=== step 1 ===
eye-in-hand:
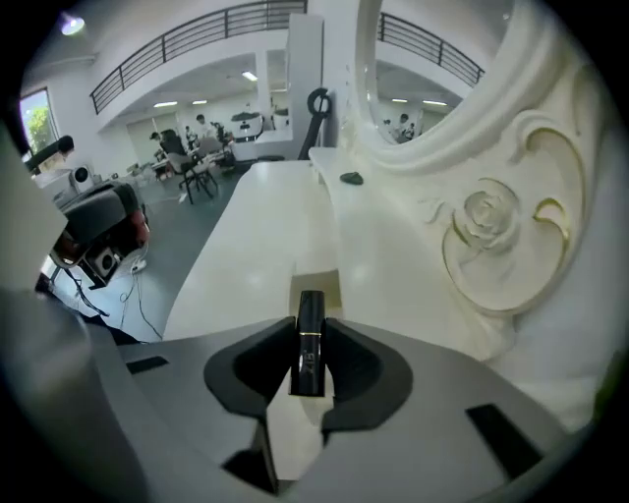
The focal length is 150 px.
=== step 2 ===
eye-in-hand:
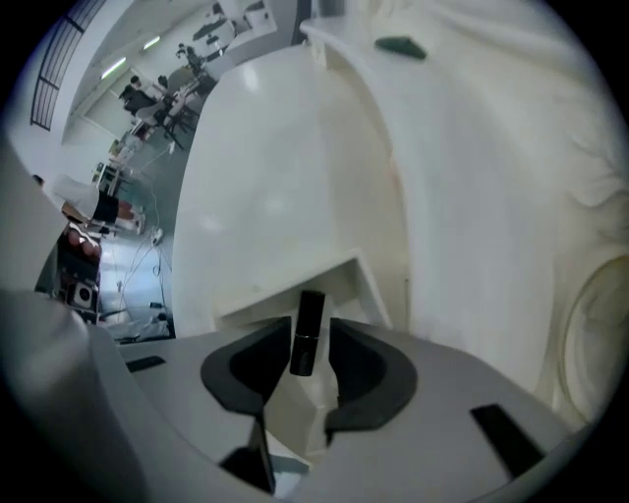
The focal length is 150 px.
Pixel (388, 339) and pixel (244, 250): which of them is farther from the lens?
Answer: pixel (244, 250)
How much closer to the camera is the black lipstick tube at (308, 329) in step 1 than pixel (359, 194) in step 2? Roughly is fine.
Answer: 6 cm
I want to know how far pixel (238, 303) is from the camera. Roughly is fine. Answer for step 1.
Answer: ~22 cm
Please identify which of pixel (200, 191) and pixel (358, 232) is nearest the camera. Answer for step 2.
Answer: pixel (358, 232)
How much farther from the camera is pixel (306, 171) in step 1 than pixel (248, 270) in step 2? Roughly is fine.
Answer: 44 cm
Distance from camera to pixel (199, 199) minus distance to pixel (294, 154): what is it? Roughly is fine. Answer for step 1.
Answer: ~75 cm
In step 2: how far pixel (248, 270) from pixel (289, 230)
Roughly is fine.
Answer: ~7 cm
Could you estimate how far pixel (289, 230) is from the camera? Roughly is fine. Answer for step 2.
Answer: ~16 cm
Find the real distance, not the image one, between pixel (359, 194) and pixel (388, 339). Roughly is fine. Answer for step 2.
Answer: ~14 cm
